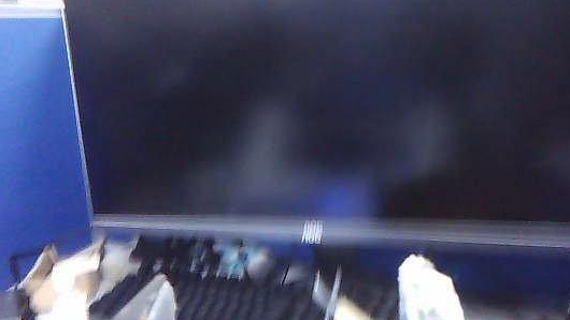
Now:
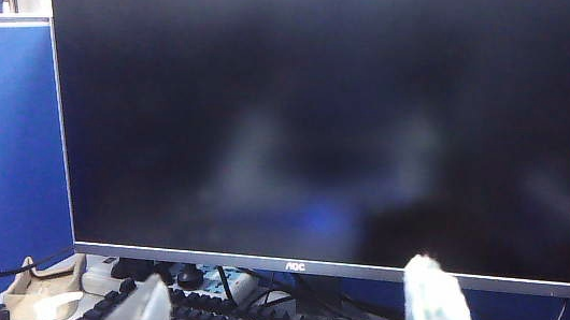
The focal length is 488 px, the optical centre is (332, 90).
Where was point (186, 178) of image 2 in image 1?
[200, 153]
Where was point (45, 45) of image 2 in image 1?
[58, 37]
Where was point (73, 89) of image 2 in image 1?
[86, 70]
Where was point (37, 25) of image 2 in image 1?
[47, 16]
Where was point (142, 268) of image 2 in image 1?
[159, 251]
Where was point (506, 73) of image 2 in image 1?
[517, 28]
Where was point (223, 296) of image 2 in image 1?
[240, 277]
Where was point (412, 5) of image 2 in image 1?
out of view
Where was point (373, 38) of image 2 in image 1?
[381, 0]
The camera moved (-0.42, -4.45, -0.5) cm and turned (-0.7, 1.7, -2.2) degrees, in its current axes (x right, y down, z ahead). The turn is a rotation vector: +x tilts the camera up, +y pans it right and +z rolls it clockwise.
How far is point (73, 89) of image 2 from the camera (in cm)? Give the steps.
In image 1: (86, 70)
Lens distortion: small
Without the rotation = (86, 70) rotated by (0.7, -1.7, 2.2) degrees = (68, 54)
Parallax in y = 54 - 89 = -35 px
Pixels from centre = 54 - 90 = -36 px
Depth = (focal length * move down - pixels from centre * move ahead) / parallax = (488 * (-4.45) - (-36) * (-0.5)) / (-35) = (-2171.6 - 18) / (-35) = -2189.6 / (-35) = 62.6 cm
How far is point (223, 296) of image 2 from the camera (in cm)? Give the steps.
In image 1: (240, 277)
Lens distortion: small
Without the rotation = (240, 277) rotated by (0.7, -1.7, 2.2) degrees = (218, 267)
Parallax in y = 267 - 296 = -29 px
Pixels from centre = 267 - 90 = 177 px
Depth = (focal length * move down - pixels from centre * move ahead) / parallax = (488 * (-4.45) - 177 * (-0.5)) / (-29) = (-2171.6 - (-88.5)) / (-29) = -2083.1 / (-29) = 71.8 cm
